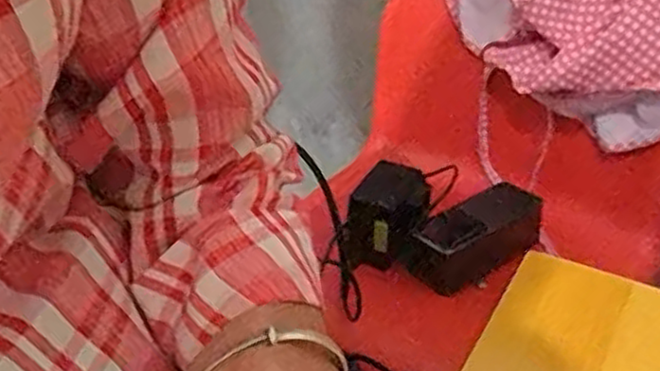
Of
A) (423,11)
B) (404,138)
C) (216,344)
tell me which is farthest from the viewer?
(404,138)

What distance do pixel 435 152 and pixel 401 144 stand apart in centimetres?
3.9

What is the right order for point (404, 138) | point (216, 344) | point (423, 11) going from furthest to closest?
point (404, 138) > point (423, 11) > point (216, 344)

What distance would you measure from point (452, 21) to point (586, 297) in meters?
0.407

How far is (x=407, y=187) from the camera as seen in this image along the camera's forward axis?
671 mm

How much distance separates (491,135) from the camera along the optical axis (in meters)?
0.739

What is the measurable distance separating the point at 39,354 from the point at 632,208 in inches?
22.52

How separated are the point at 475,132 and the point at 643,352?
1.485ft

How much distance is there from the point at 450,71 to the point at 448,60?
1.2 centimetres

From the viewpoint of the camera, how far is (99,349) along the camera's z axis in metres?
0.248

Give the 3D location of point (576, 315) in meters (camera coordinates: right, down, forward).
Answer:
(0.120, 0.063, 0.341)

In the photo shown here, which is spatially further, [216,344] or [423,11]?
[423,11]

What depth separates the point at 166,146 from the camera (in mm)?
273

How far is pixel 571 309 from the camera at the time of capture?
13.54 inches

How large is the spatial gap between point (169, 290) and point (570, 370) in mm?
177

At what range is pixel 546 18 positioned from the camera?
60.2 cm

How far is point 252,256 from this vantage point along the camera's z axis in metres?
0.276

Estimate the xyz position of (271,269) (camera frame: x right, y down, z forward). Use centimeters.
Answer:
(-2.2, 3.2, 27.4)

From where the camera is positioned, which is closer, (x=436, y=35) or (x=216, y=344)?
(x=216, y=344)

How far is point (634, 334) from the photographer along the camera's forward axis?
1.066 ft

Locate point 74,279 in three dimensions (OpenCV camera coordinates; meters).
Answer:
(-0.087, 0.033, 0.252)

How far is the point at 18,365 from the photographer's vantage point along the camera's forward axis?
0.225m
